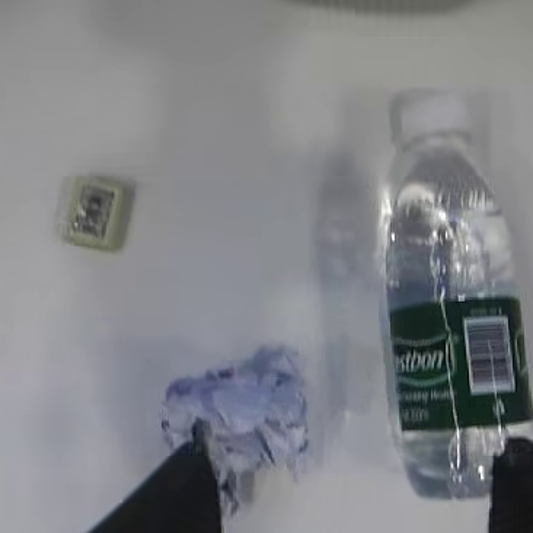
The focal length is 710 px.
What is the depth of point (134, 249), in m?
0.361
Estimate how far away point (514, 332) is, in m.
0.309
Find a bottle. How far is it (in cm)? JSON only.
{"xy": [458, 357], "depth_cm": 30.1}
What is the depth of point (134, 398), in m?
0.353
